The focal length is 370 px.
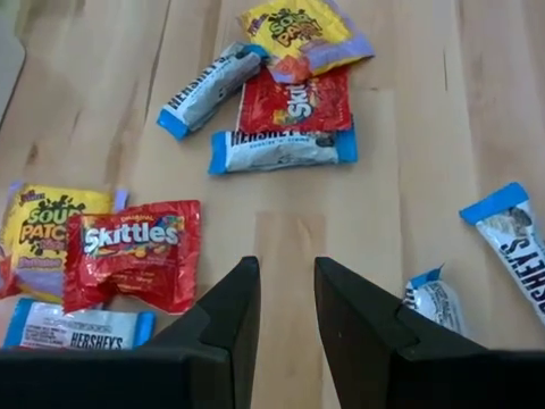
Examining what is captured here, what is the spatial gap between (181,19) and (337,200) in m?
0.196

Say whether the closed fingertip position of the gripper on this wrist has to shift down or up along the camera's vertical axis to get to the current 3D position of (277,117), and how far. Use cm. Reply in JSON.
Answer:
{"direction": "up", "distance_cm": 7.6}

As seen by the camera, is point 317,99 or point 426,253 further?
point 317,99

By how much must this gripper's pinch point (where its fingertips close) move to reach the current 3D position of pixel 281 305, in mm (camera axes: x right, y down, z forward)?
(0, 38, 103)

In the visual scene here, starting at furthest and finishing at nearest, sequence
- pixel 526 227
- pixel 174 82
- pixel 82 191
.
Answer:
pixel 174 82 > pixel 82 191 > pixel 526 227

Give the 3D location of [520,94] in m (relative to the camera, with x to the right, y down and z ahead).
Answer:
(0.160, -0.071, 0.245)

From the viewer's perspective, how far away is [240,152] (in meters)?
0.234

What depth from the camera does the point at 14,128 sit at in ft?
0.890

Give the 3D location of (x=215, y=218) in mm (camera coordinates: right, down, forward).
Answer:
(-37, 9, 234)

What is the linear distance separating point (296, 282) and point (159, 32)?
8.84 inches

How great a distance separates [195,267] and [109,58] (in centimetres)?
18.8

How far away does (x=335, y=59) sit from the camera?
25.5 centimetres

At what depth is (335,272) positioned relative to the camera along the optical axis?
3.71 inches

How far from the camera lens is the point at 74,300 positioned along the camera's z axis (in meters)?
0.202

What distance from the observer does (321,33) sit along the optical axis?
265 mm

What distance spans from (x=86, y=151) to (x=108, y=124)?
25 millimetres

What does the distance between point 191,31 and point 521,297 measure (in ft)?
0.939

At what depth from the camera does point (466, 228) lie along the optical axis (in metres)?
0.219

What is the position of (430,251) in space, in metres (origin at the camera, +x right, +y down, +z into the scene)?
(0.091, 0.027, 0.216)

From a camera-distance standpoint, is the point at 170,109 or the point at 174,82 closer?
the point at 170,109

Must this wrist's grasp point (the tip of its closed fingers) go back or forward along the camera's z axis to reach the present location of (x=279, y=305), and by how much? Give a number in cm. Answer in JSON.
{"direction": "forward", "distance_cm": 10.3}

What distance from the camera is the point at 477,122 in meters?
0.241

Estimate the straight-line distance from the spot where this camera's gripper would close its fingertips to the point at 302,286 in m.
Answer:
0.110

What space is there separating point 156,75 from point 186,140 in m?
0.065

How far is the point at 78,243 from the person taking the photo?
0.706 feet

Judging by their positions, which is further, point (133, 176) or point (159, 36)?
point (159, 36)

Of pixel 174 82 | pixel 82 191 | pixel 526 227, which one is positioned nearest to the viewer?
pixel 526 227
